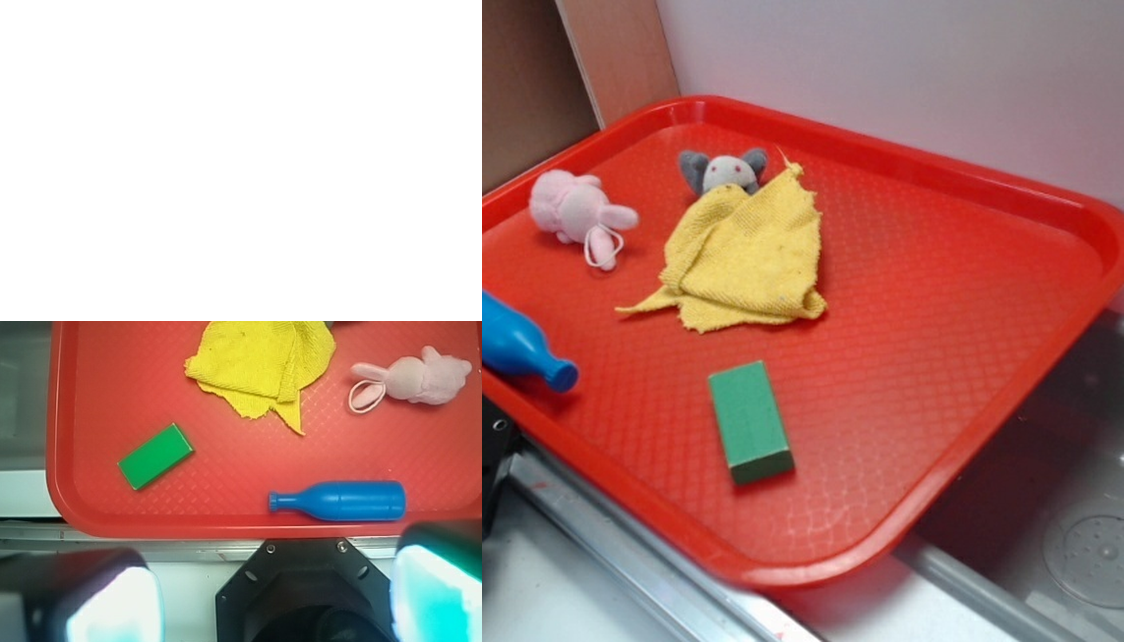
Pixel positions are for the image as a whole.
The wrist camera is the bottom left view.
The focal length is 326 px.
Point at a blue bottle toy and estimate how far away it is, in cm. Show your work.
Position in the image: (340, 500)
Edges: (269, 501), (405, 501)
Size in the image = 405 − 269 = 136 px
Physical size ≈ 11.2 cm
Depth = focal length × physical size / size in the image = 326 × 11.2 / 136 = 26.8 cm
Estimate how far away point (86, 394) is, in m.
0.297
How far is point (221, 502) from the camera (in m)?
0.293
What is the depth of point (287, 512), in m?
0.286
